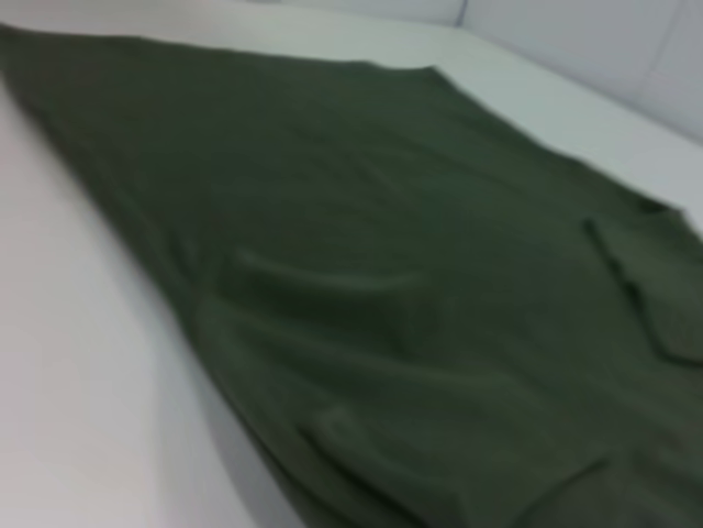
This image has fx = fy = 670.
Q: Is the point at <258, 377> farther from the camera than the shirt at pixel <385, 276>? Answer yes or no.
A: No
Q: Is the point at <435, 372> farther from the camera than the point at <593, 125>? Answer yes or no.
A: No
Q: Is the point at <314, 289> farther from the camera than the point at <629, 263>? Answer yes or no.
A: No
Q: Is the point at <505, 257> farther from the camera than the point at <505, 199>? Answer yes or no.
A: No
